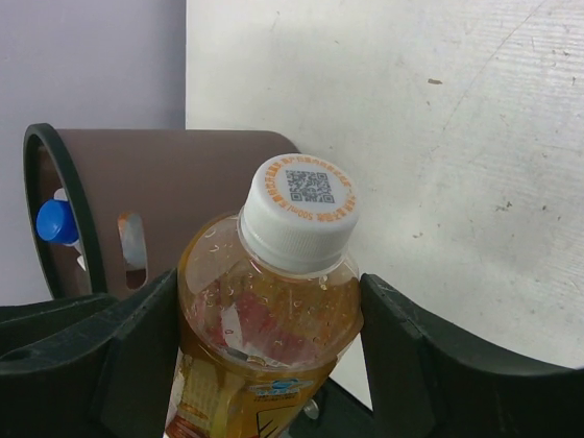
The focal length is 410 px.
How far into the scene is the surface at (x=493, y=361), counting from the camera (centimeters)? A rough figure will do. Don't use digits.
Seven centimetres
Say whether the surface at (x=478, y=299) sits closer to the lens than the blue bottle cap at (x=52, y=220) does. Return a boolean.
False
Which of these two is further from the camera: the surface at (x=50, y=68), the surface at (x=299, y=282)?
The surface at (x=50, y=68)
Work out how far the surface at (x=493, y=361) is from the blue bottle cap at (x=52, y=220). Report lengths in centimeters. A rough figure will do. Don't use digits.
Twenty-nine centimetres
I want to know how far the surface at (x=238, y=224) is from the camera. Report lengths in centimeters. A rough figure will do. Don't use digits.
Twelve centimetres
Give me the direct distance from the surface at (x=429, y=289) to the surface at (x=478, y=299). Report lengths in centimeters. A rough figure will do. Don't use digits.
Four centimetres
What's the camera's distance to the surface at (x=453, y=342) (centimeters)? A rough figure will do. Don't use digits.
Eight centimetres
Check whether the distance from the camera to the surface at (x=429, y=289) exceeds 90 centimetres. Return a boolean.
False
